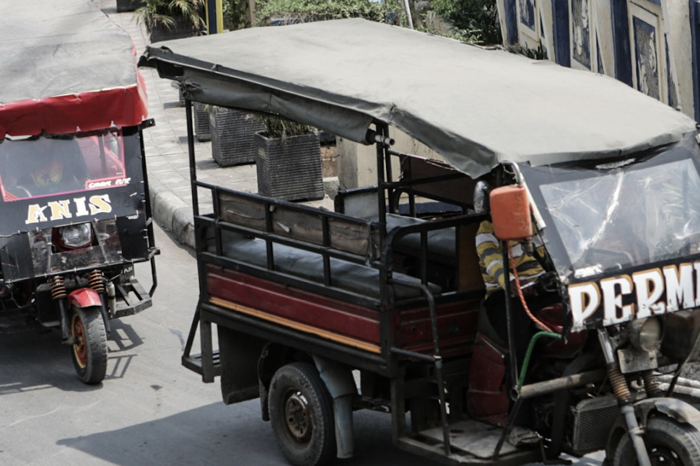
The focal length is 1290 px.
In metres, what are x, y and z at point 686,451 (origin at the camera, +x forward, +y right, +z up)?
(5.75, 1.50, -0.97)

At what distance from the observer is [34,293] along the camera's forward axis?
30.5 ft

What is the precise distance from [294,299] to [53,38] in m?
4.22

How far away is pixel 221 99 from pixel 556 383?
2594mm

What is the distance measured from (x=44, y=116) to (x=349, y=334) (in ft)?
11.1

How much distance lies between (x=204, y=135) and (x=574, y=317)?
973 cm

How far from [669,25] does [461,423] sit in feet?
15.0

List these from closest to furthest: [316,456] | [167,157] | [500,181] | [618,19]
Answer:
[500,181], [316,456], [618,19], [167,157]

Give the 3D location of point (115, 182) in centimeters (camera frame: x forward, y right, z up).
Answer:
(919, -167, 36)

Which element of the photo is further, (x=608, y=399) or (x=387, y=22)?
(x=387, y=22)

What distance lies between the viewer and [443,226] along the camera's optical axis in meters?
6.38

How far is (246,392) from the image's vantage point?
7.81 meters

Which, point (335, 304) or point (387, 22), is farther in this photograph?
point (387, 22)

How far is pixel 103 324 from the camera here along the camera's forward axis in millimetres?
8804

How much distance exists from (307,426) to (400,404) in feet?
2.77

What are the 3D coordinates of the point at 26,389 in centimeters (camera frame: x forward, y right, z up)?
(891, -224, -109)

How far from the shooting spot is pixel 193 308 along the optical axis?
1041 centimetres

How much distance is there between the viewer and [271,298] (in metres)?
7.26

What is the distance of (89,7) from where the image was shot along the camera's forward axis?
11.3m

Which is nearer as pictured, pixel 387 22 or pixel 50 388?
pixel 50 388

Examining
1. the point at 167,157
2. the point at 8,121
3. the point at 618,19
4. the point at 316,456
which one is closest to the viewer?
the point at 316,456

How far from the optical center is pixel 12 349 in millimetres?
9784

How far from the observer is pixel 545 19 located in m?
13.3
